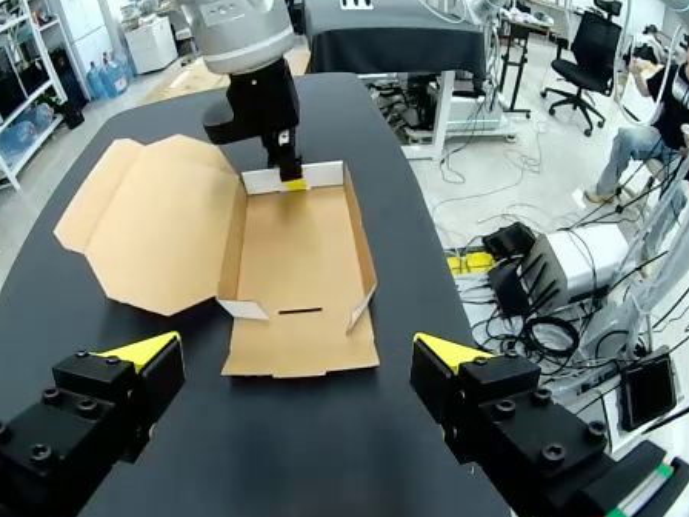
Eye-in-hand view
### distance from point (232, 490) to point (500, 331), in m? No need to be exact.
0.99

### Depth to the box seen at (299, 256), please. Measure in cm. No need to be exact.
37

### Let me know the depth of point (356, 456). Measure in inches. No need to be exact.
10

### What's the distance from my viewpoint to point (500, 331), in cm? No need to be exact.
99

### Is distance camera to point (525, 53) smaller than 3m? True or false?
true

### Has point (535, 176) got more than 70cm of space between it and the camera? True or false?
true

